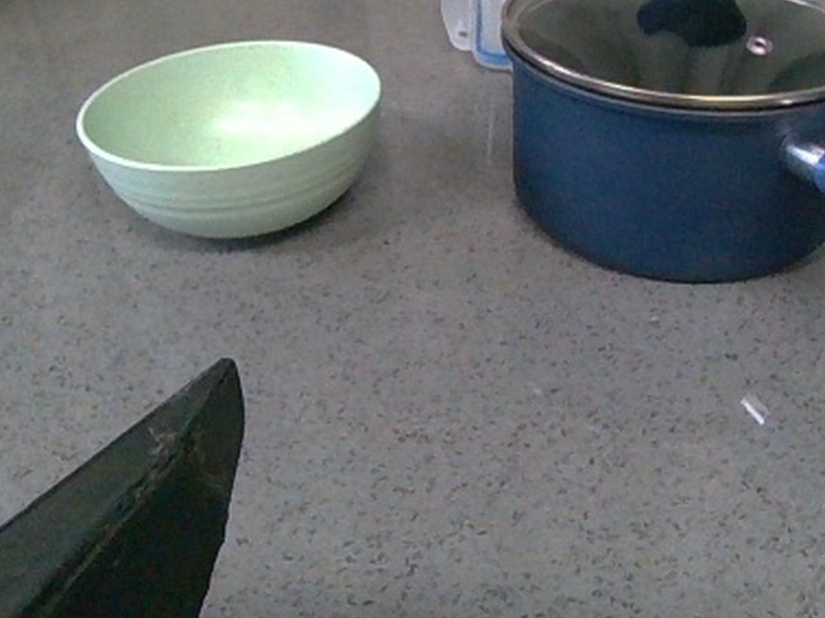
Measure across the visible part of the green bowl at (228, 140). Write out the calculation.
Physical size ≈ 12.3 cm
Edges: (81, 139), (372, 139)
Size in pixels = 372 - 81 = 291 px
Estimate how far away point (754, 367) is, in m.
0.328
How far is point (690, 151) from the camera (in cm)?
33.2
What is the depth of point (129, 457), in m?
0.080
